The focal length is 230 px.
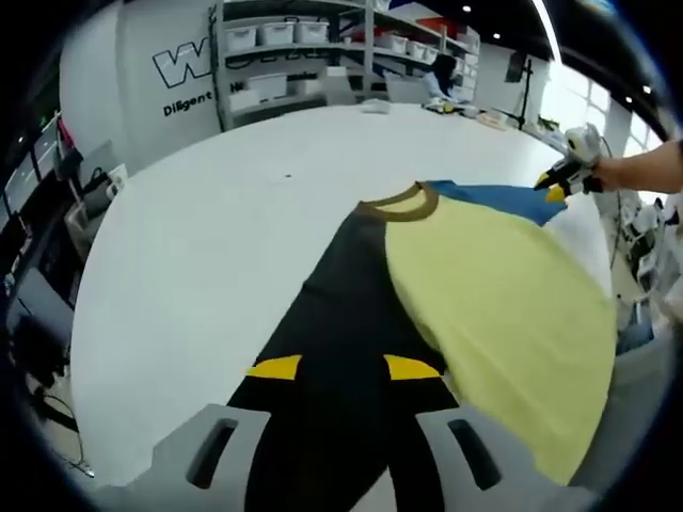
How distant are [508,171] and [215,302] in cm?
67.7

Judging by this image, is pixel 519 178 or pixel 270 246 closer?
pixel 270 246

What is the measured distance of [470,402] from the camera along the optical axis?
0.132m

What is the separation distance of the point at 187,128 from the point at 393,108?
2.047 m

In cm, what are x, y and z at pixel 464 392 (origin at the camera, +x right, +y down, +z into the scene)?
(9.5, 10.9, 13.9)

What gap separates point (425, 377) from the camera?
0.082 m

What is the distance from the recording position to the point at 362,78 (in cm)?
214.2

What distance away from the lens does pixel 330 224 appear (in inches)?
11.00

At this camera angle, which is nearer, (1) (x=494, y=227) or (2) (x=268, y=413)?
(2) (x=268, y=413)

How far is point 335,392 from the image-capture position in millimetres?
141

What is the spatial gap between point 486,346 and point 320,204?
26.7 centimetres

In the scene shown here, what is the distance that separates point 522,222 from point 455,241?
0.168m

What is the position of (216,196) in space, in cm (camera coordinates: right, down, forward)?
(-22.5, -10.2, 33.8)

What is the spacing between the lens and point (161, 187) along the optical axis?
1.306 ft

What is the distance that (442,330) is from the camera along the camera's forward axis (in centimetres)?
17.8

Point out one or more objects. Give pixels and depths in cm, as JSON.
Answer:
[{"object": "brown collar", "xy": [401, 203], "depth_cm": 31.0}, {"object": "dark grey sleeve", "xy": [342, 321], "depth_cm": 18.7}, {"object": "white table", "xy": [203, 235], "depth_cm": 26.8}, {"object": "blue sleeve", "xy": [496, 200], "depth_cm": 34.0}]

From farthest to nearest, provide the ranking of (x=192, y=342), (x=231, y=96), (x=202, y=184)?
(x=231, y=96)
(x=202, y=184)
(x=192, y=342)

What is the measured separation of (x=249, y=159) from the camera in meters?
0.450
